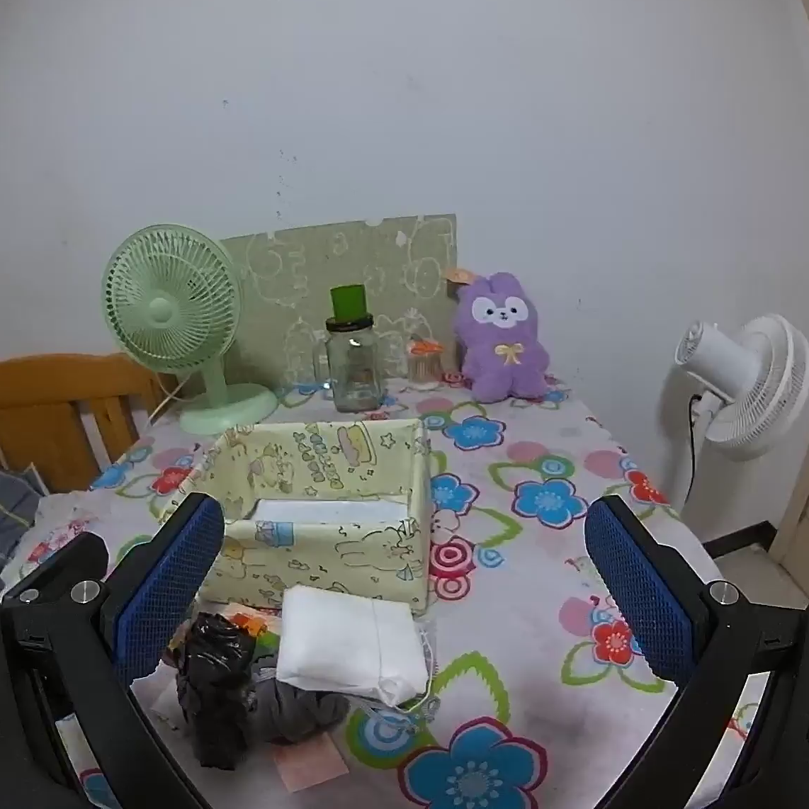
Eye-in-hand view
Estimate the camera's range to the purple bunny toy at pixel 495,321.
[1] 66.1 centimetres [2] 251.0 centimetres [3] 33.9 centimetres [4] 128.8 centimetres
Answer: 1
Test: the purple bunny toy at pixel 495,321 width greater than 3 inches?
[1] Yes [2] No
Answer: 1
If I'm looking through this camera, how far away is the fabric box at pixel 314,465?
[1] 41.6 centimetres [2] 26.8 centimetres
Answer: 1
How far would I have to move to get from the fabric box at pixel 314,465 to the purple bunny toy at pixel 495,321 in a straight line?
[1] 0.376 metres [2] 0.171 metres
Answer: 1
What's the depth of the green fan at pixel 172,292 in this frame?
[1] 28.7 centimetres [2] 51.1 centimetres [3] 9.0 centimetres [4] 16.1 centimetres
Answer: 2
